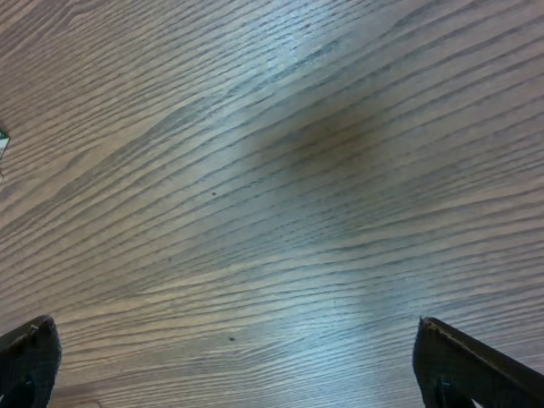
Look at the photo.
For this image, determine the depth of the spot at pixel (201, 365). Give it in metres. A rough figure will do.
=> 0.31 metres.
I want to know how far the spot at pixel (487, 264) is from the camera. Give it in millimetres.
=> 255 millimetres.
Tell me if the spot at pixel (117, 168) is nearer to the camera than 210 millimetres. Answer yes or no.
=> No.
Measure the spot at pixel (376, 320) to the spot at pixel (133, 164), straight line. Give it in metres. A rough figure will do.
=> 0.21 metres.
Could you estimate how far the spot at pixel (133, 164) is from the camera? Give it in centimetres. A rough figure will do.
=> 26 centimetres.
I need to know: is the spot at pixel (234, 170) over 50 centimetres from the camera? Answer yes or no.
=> No.
